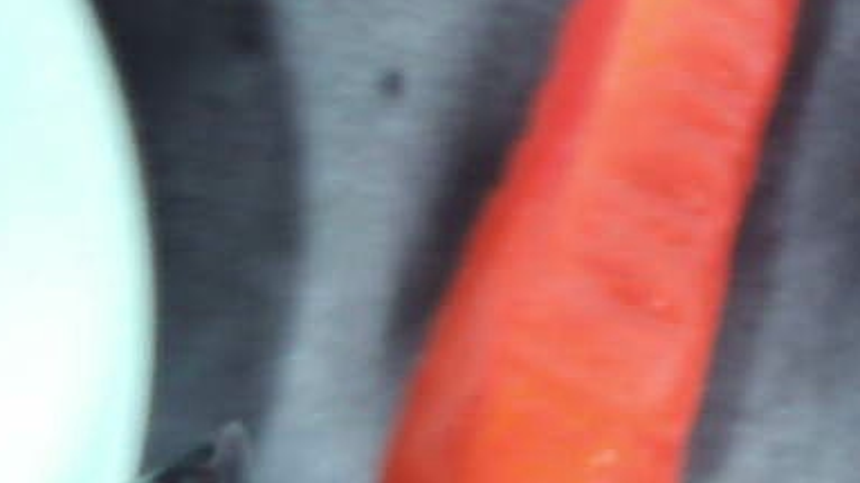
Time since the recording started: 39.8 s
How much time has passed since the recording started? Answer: 39.8 seconds
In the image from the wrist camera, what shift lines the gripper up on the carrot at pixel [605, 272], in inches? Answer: right by 0.2, then up by 1.1
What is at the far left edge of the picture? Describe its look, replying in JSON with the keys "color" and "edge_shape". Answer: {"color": "very pale, almost white with a slight mint tint", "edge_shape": "smoothly curved"}
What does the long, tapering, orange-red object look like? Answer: It looks like a carrot.
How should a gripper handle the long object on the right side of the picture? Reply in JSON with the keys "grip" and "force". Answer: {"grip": "close the jaws across its narrow width, on its two long sides", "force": "gentle but firm, so it is not crushed or dropped"}
